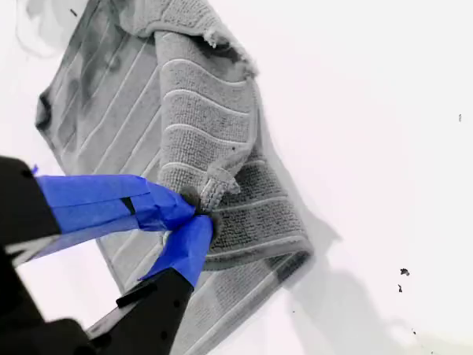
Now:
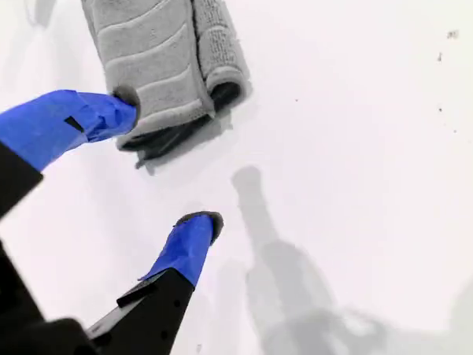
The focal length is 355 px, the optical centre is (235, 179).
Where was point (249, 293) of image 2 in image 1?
out of view
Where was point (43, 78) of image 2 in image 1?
[37, 269]
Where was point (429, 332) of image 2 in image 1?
out of view
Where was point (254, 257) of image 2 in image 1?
out of view
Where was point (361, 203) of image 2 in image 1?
out of view
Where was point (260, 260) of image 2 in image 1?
out of view
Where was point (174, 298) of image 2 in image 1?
on the gripper
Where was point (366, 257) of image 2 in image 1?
out of view
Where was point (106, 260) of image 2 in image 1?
out of view
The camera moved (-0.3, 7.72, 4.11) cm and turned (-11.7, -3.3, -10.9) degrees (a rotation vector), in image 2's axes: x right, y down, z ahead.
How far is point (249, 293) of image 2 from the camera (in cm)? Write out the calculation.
In image 1: out of view, so can't triangulate
Estimated depth ≈ 20.4 cm
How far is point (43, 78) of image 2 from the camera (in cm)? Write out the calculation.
In image 1: (37, 269)
Lens distortion: small
With the camera's turn undone = (37, 269) rotated by (11.7, 3.3, 10.9) degrees = (60, 159)
Disparity in y = 159 - 78 = 81 px
Pixels from centre = 159 - 179 = -20 px
Depth = (focal length · move down - pixels from centre · move ahead) / disparity = (355 · 7.72 - (-20) · 4.11) / 81 = (2740.6 - (-82.2)) / 81 = 2822.8 / 81 = 34.8 cm
